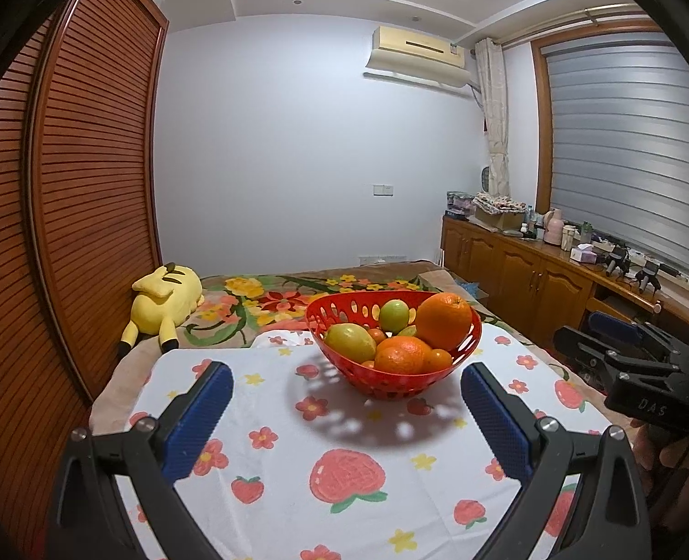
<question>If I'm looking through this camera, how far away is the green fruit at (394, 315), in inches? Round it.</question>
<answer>Around 17 inches.</answer>
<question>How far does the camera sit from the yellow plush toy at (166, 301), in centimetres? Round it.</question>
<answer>Around 86 centimetres.</answer>
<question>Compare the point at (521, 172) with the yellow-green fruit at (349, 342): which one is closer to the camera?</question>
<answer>The yellow-green fruit at (349, 342).</answer>
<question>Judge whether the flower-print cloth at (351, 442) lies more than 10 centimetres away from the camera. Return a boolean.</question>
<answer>True</answer>
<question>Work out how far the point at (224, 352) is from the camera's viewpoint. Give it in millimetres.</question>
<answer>Around 443 millimetres.</answer>
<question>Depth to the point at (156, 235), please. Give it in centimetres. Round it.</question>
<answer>Around 108 centimetres.</answer>
